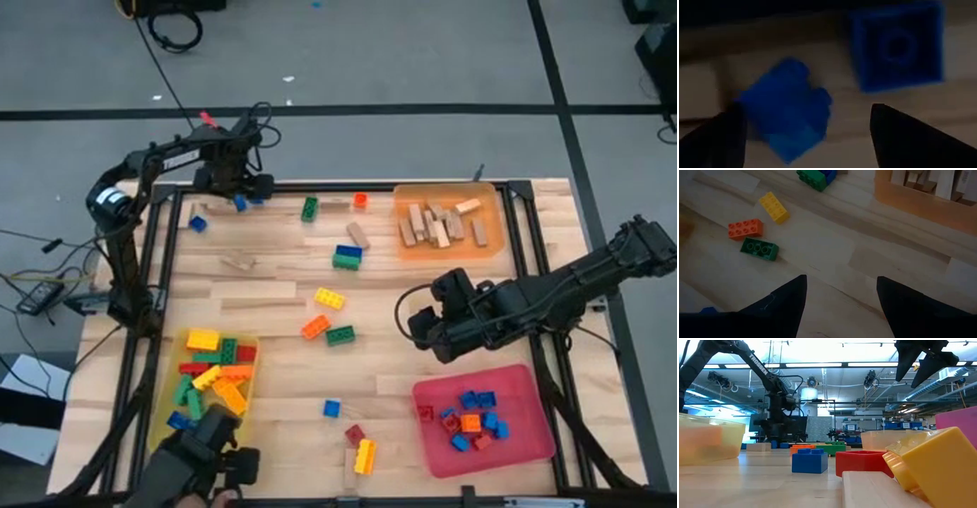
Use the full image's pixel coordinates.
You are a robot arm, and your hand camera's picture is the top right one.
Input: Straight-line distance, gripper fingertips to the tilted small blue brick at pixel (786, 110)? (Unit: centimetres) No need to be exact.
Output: The gap from the gripper tips to the tilted small blue brick at pixel (786, 110) is around 1 cm.
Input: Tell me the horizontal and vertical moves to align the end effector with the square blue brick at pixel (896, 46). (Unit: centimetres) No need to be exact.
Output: Lining the jaws up with the square blue brick at pixel (896, 46) requires a translation of 3 cm to the right and 3 cm up.
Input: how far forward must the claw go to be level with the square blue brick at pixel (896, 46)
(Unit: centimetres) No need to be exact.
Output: Ignoring sideways offset, the square blue brick at pixel (896, 46) is ahead of the fingertips along the approach axis by 1 cm.
